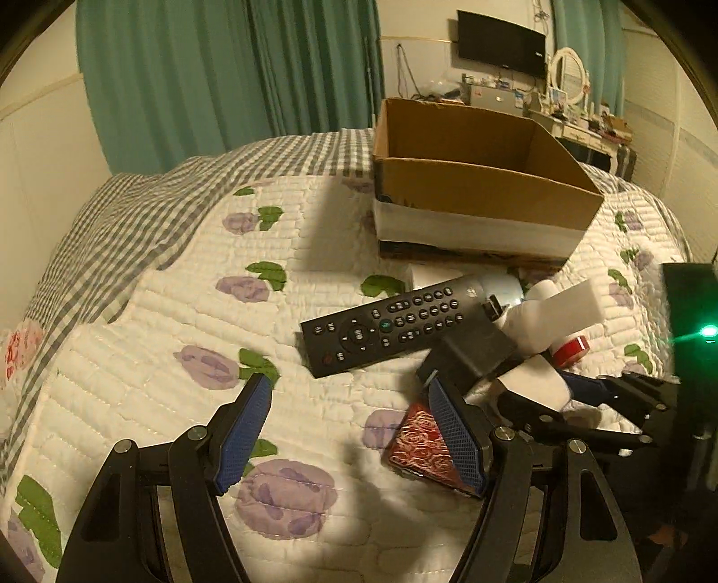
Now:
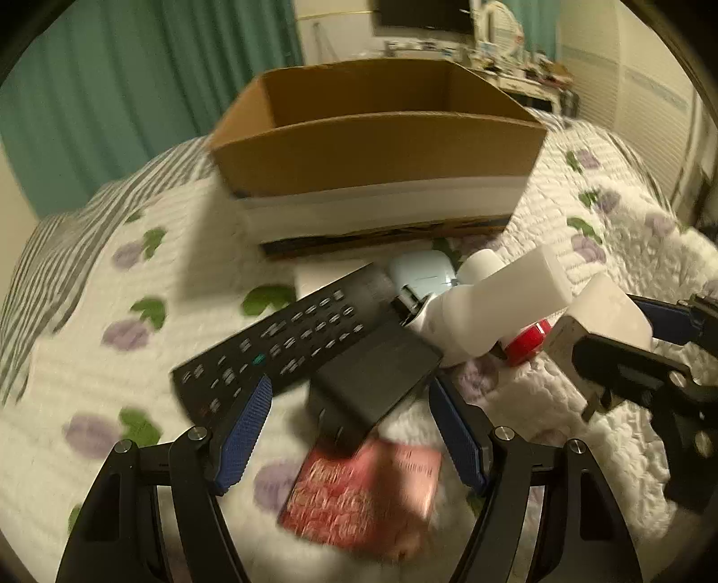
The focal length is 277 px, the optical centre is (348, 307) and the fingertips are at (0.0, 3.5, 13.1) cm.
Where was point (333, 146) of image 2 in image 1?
[464, 184]
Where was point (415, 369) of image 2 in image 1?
[500, 350]
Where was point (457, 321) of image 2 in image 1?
[530, 323]
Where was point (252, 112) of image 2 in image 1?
[384, 133]
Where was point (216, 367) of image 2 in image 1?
[348, 325]
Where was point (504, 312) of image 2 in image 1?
[564, 323]
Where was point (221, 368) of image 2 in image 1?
[352, 328]
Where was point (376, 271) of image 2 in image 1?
[474, 280]
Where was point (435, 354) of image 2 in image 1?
[512, 346]
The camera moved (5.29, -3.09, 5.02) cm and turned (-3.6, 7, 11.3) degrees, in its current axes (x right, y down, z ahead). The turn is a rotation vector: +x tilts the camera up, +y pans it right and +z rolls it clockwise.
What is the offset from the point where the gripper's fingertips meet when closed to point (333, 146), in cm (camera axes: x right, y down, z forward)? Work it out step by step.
In image 1: (464, 184)
Lens distortion: too large to triangulate
Depth by eye ~ 12.6 cm
Right of the camera ~ -0.8 cm
Down from the camera ~ -8.3 cm
Offset = (right, down, depth) - fingertips = (-0.8, -8.3, 12.6) - (0.0, 3.5, 13.1) = (-0.8, -11.8, -0.5) cm
Between the fingers? no
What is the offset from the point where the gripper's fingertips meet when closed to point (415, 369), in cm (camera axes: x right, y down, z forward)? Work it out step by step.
In image 1: (500, 350)
Lens distortion: noticeable, but triangulation still works here
With the camera's turn undone = (500, 350) rotated by (3.6, -7, -11.3) degrees = (462, 305)
Parallax in y = 305 - 369 = -64 px
Pixels from centre = 305 - 307 = -2 px
Depth = (focal length * move down - pixels from centre * move ahead) / parallax = (277 * (-3.09) - (-2) * 5.02) / (-64) = (-855.93 - (-10.04)) / (-64) = -845.89 / (-64) = 13.2 cm
Right of the camera ~ 3.4 cm
Down from the camera ~ 3.1 cm
Offset = (right, down, depth) - fingertips = (3.4, 3.1, 13.2) - (0.0, 3.5, 13.1) = (3.4, -0.4, 0.1) cm
Between the fingers? maybe
